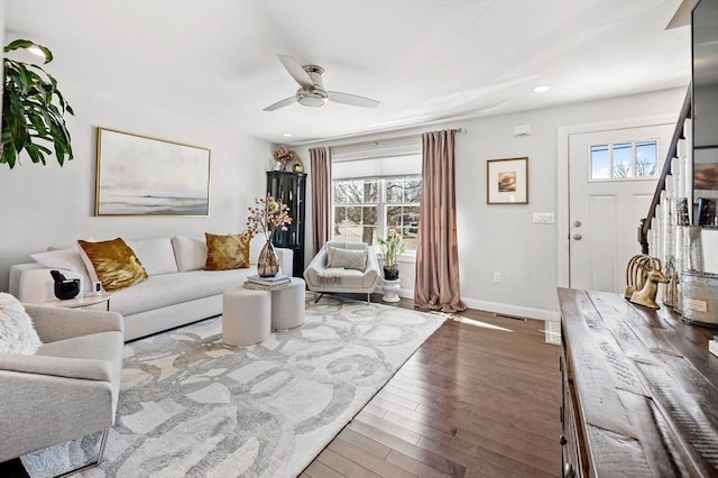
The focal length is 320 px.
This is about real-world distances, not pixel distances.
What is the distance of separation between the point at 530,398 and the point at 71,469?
2.45 metres

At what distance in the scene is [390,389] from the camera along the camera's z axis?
2.14m

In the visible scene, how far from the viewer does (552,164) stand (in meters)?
3.59

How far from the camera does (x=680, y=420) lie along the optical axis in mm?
572

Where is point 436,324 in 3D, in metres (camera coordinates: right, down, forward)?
(0.85, 0.93, 3.45)

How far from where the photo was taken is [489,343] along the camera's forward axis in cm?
294

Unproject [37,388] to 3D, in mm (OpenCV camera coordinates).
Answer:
(-1182, 551, 1165)

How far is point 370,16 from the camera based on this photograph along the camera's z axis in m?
2.03

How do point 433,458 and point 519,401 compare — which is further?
point 519,401

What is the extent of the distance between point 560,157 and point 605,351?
329cm

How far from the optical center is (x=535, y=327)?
3385 millimetres

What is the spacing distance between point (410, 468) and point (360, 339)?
152 cm

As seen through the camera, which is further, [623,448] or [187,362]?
[187,362]

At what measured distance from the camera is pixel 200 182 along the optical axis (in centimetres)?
434

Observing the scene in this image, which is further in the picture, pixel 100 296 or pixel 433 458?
pixel 100 296

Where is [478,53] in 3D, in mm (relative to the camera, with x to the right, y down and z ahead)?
(924, -1436, 2449)

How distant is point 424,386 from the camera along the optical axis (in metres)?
2.18

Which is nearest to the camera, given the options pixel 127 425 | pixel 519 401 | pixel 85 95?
pixel 127 425

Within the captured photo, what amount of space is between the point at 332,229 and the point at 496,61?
10.9 feet

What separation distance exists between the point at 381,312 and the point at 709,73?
10.7ft

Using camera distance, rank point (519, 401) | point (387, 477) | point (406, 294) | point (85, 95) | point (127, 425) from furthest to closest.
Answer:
point (406, 294)
point (85, 95)
point (519, 401)
point (127, 425)
point (387, 477)

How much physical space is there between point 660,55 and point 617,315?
8.18 ft

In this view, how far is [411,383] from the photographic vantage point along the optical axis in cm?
222
